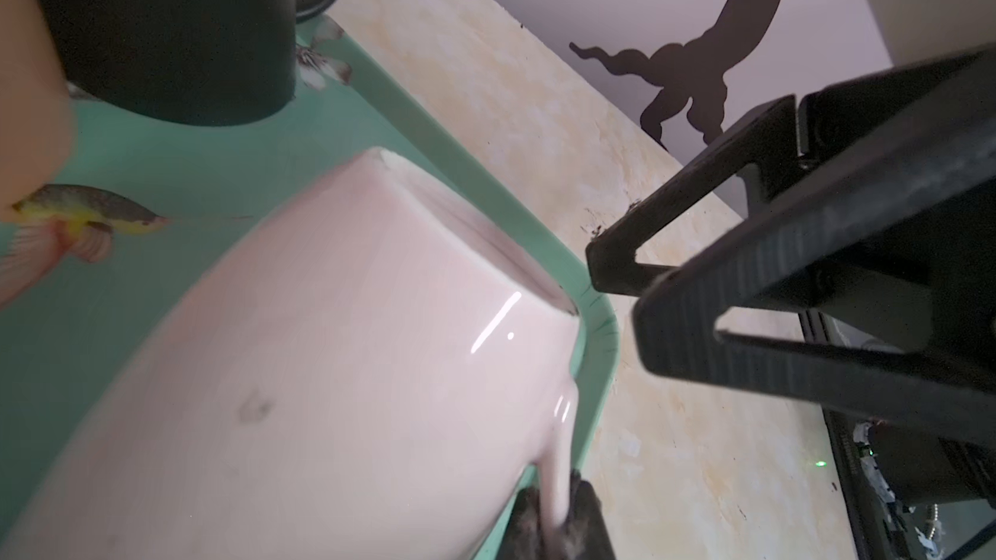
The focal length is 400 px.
* **sideways move to the green tray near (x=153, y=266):** 13.8 cm to the left
* **the cream mug near (x=366, y=318) alignment move from the gripper axis:** 2.6 cm to the left, then 5.9 cm up
* **the green tray distance along gripper axis:** 6.5 cm
